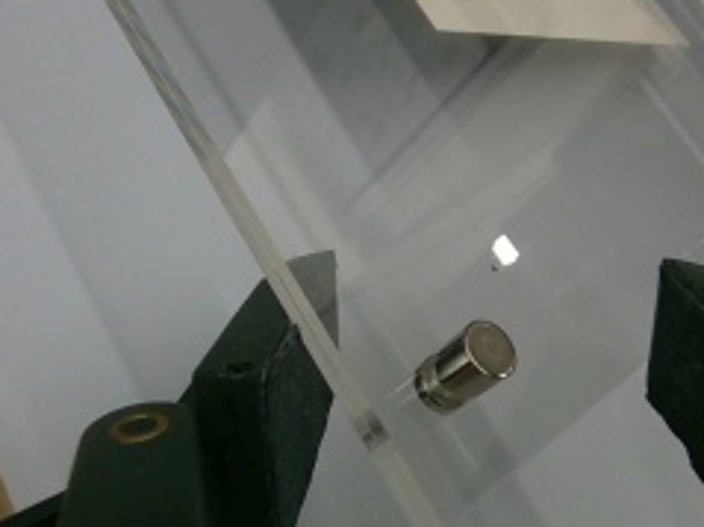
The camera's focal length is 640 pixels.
Prompt: Does point (658,519) or point (375,57) sit farther from the camera?
Response: point (375,57)

Prompt: i need the depth for point (192,42)
Give it in cm.
Response: 16.9

Prompt: How long would a straight line from point (375,57) to point (602,228) be in cm?
Response: 8.1

Prompt: Can you tell if point (602,228) is closer to the camera than point (116,257)? Yes or no?
Response: no

Prompt: Work out how far point (184,325) is from point (33,366). Give it in cm.
Response: 2.7

Prompt: Length of the straight line joining point (116,257) and point (658,519) in cm?
Response: 13.4

Prompt: Depth of point (33,366) from the viewer in cm?
Response: 12.6

Prompt: how far away is point (184,325) from the camera in this shot
Give it in cm.
Response: 13.4

